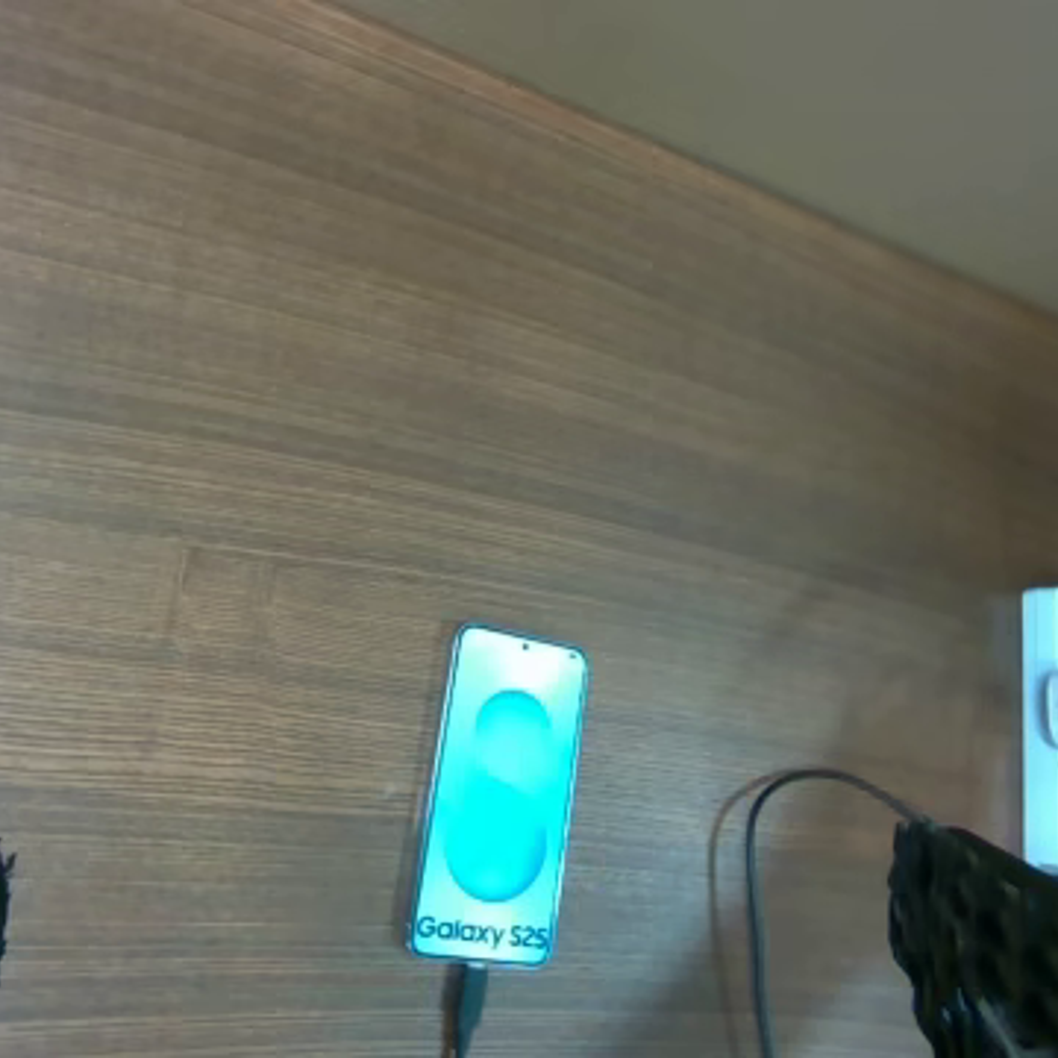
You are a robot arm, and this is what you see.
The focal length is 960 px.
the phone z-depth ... 0.429 m
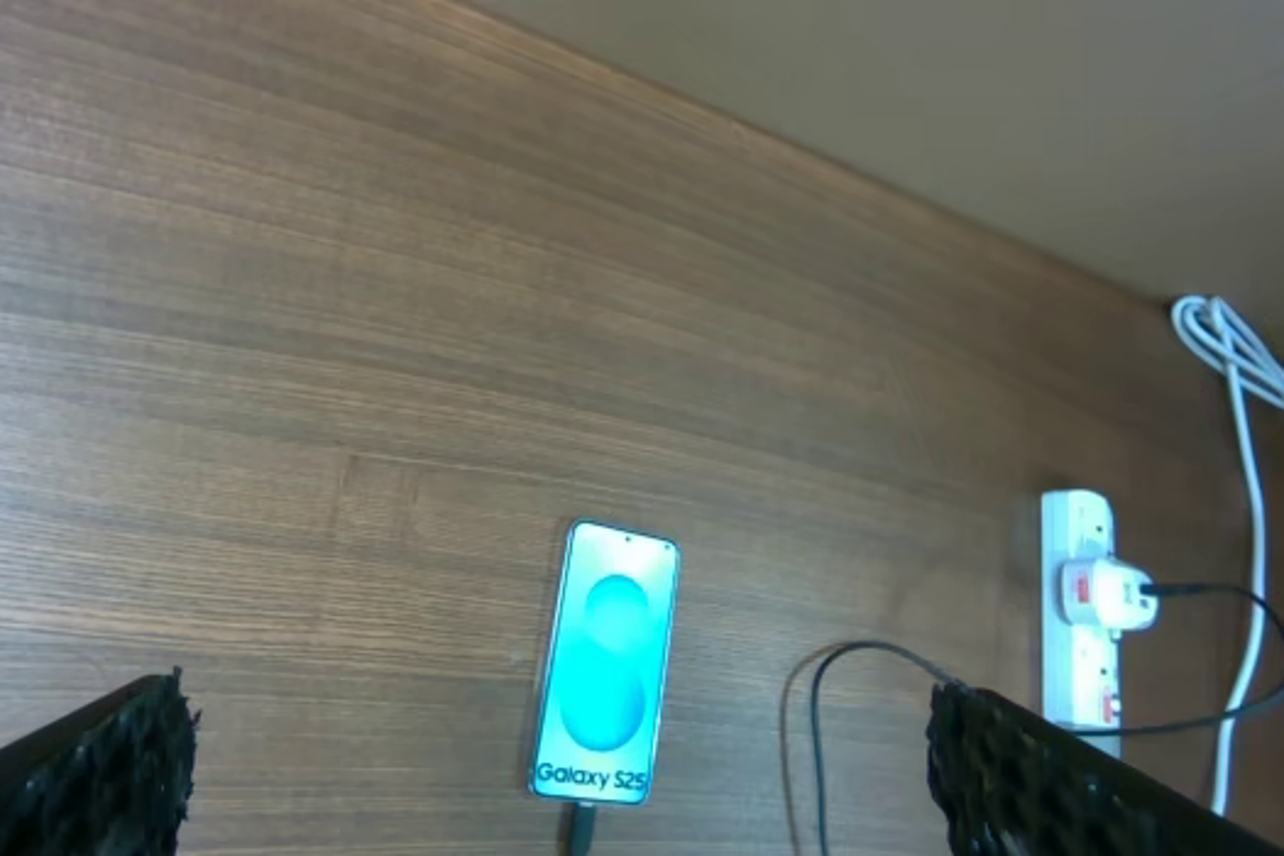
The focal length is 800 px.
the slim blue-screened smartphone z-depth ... 0.422 m
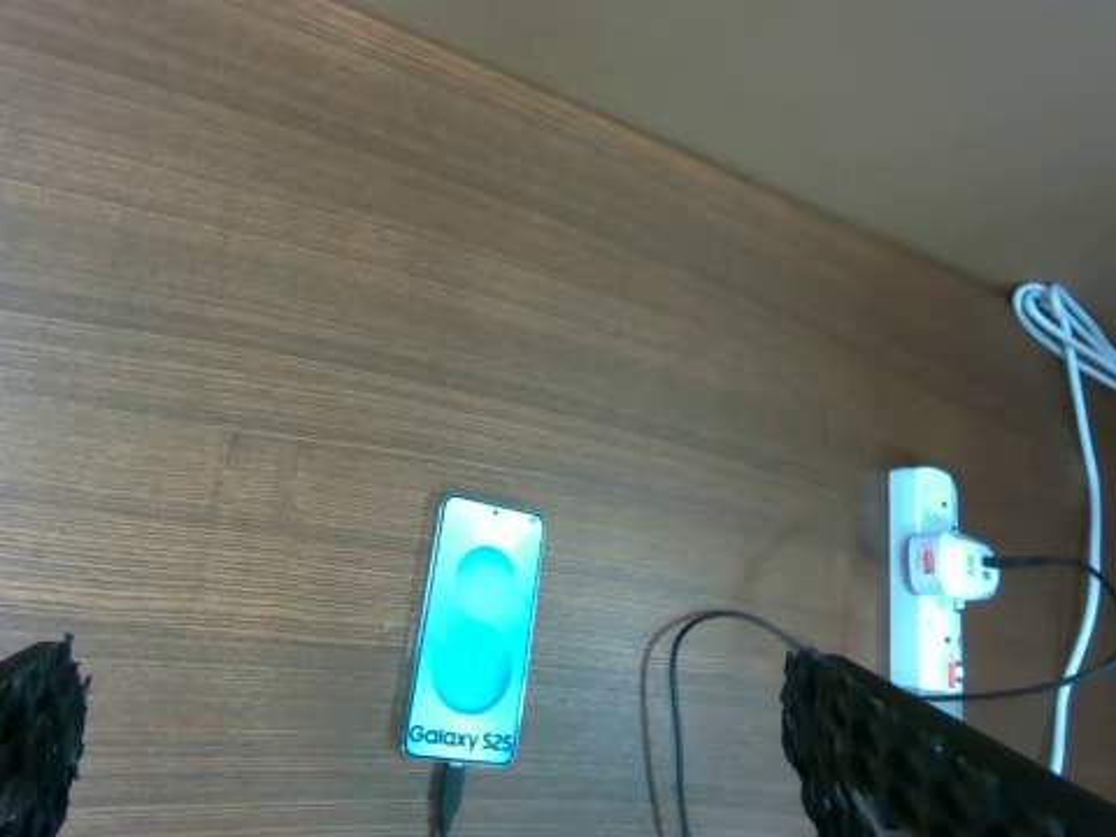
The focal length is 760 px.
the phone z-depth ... 0.423 m
